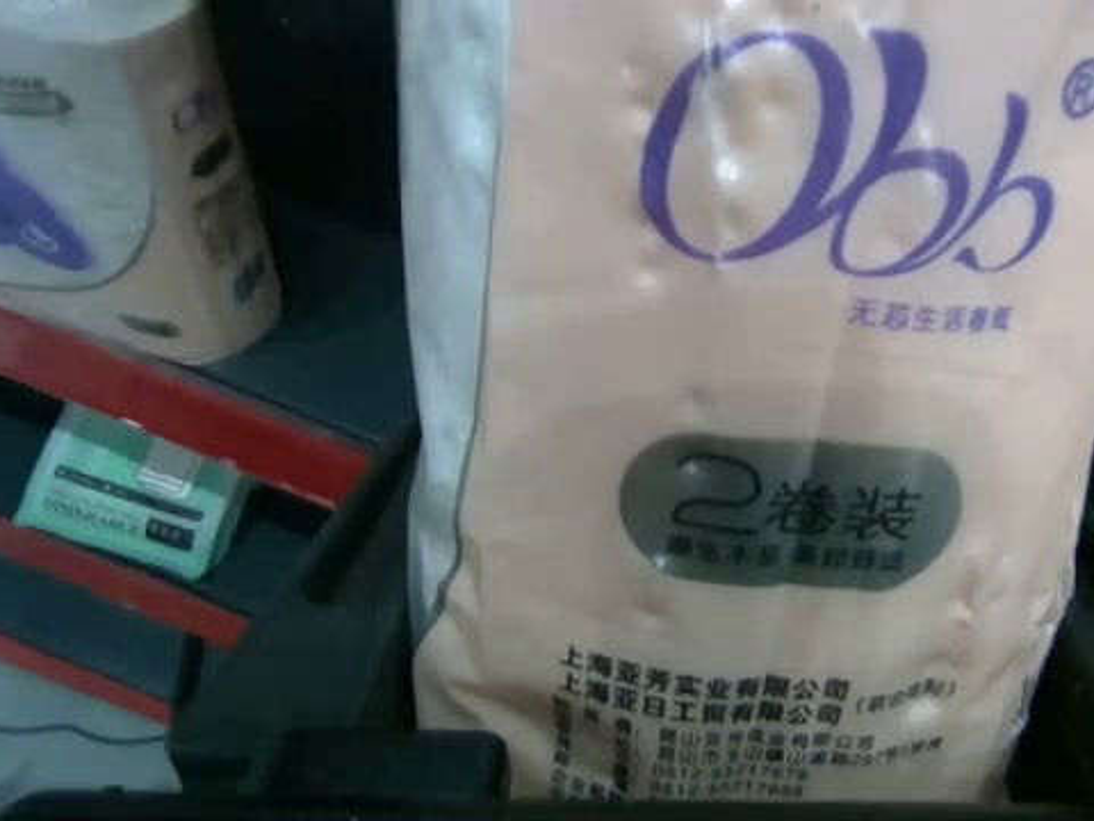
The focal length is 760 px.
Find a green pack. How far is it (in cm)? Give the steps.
Location: (140, 500)
Edges: (39, 461), (230, 534)
Size in the image = √((230 - 39)² + (534 - 461)²) = 204 px
Real size ≈ 17.8 cm
Depth = focal length × real size / size in the image = 760 × 17.8 / 204 = 66.3 cm
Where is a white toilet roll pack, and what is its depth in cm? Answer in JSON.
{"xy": [83, 204], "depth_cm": 28.9}
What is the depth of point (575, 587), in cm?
7.4
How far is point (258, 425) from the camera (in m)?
0.381
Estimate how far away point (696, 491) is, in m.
0.070
